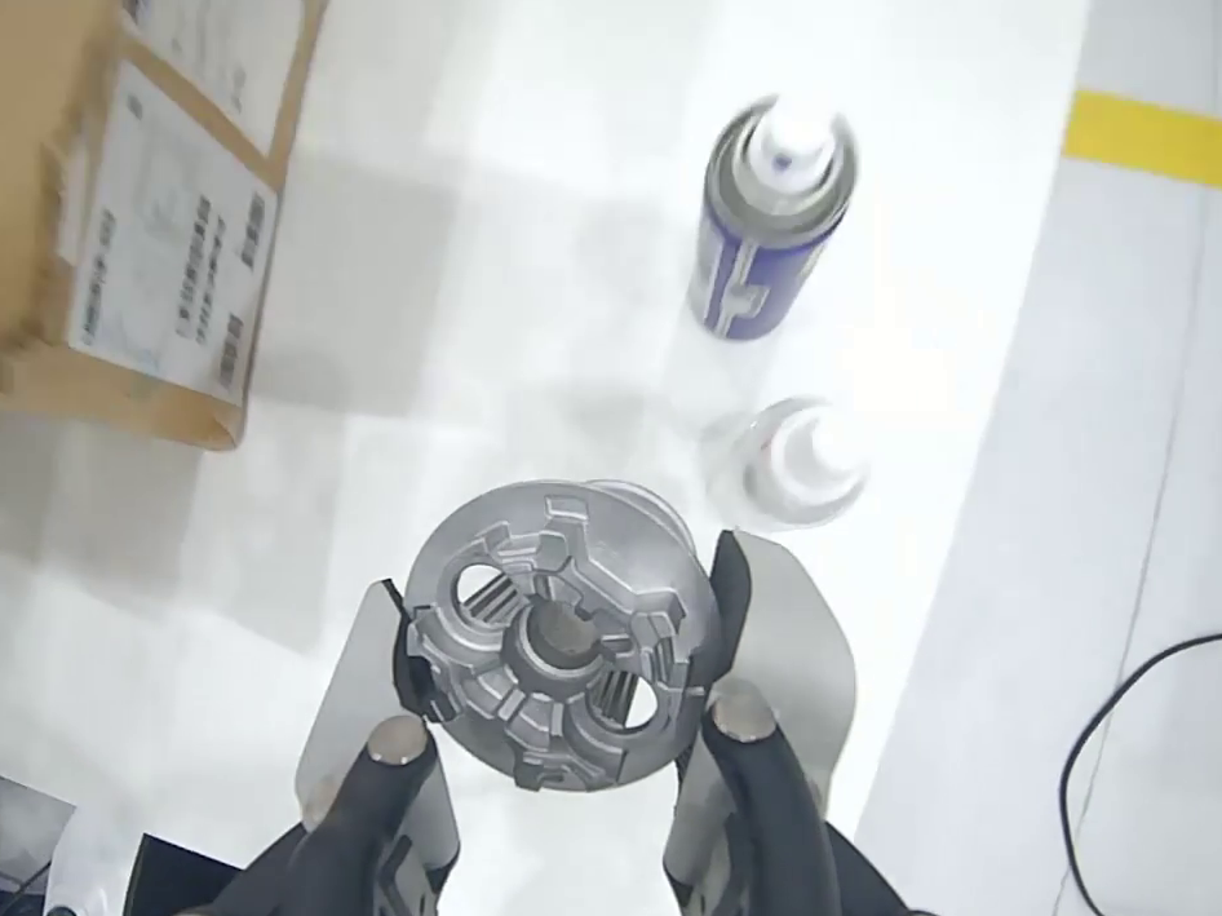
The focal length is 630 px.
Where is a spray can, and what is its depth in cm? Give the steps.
Location: (766, 224)
Opposite edges: (701, 199), (826, 241)
Size in pixels = √((826 − 701)² + (241 − 199)²) = 132 px
Actual size ≈ 4.0 cm
Distance = focal length × actual size / size in pixels = 630 × 4.0 / 132 = 19.1 cm
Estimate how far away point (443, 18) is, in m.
0.289
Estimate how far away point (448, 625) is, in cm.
11.1
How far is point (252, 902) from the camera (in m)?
0.077
